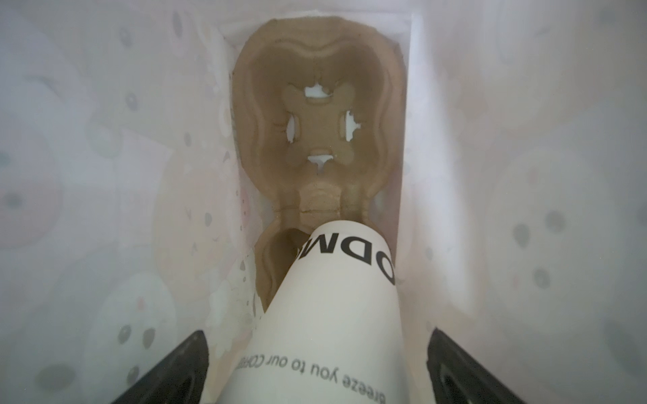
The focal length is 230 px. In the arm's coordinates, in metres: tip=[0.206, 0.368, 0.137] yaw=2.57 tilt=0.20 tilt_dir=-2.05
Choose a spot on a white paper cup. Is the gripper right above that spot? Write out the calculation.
White paper cup: pixel (324, 349)
Going straight down, the gripper lands at: (319, 340)
Offset right in the image ≈ 0.002 m
Offset up in the image ≈ 0.008 m (measured parallel to the ground, though from here the point appears below the landing spot)
Image right, in the arm's axes = (cos(yaw), sin(yaw)) = (cos(2.57), sin(2.57)) = (-0.841, 0.541)
Image up, in the arm's axes = (-sin(yaw), cos(yaw)) = (-0.541, -0.841)
Move = offset right · image right + offset up · image up = 0.002 · (-0.841, 0.541) + 0.008 · (-0.541, -0.841) = (-0.006, -0.006) m
Target = tip + move = (0.206, 0.368) + (-0.006, -0.006) = (0.200, 0.362) m
Distance to move = √((-0.006)² + (-0.006)²) = 0.008 m
Lined up (within 0.02 m)? 0.008 < 0.02, so yes
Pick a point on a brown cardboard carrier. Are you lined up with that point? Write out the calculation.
Brown cardboard carrier: pixel (331, 52)
Going straight down, the gripper lands at: (319, 340)
Offset right in the image ≈ 0.005 m
Offset up in the image ≈ 0.126 m
Image right, in the arm's axes = (cos(yaw), sin(yaw)) = (cos(2.57), sin(2.57)) = (-0.841, 0.541)
Image up, in the arm's axes = (-sin(yaw), cos(yaw)) = (-0.541, -0.841)
Move = offset right · image right + offset up · image up = 0.005 · (-0.841, 0.541) + 0.126 · (-0.541, -0.841) = (-0.072, -0.103) m
Target = tip + move = (0.206, 0.368) + (-0.072, -0.103) = (0.134, 0.265) m
Distance to move = √((-0.072)² + (-0.103)²) = 0.126 m
Lined up (within 0.02 m)? 0.126 ≥ 0.02, so no
